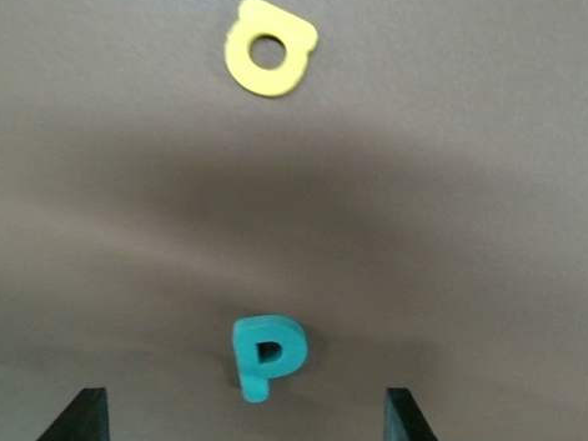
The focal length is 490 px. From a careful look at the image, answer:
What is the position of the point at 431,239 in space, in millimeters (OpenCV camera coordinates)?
(48, 7, 171)

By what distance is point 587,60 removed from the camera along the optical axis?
15.6cm

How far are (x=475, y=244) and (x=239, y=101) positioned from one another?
0.312 feet

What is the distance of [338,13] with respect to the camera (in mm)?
148

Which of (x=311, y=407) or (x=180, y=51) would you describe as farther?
(x=311, y=407)

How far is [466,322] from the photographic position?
0.592 feet

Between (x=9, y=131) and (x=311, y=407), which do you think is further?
(x=311, y=407)

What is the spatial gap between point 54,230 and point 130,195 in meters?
0.030

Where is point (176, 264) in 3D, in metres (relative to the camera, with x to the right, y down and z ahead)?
(-0.041, 0.015, 0.169)

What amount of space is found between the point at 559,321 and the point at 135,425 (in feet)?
0.547

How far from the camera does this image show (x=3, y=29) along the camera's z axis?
5.71 inches

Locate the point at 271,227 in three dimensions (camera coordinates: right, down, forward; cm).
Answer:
(-0.8, 0.3, 16.7)

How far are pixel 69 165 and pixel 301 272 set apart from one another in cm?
8.7

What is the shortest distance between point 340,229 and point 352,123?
36 millimetres

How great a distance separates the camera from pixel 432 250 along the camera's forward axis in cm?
17.2

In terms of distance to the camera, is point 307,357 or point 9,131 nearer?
point 9,131

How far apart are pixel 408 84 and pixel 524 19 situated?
0.040m

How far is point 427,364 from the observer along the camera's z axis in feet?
0.607

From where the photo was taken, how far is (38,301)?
171 mm

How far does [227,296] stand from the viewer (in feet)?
0.570

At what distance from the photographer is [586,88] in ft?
0.519
